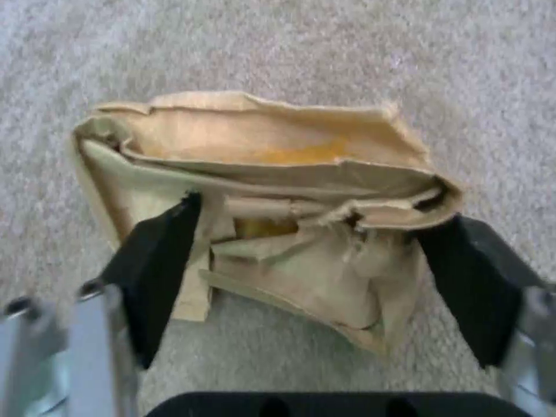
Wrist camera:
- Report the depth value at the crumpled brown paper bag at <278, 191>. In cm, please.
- Around 11.4 centimetres.
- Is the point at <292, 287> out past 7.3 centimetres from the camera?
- Yes.
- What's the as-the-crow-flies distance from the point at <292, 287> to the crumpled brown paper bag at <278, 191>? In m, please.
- Around 0.036 metres.
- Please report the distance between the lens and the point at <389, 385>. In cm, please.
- Around 13.1 centimetres.
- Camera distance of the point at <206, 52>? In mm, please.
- Around 176 millimetres.
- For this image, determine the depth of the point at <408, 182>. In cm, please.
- Around 10.3 centimetres.
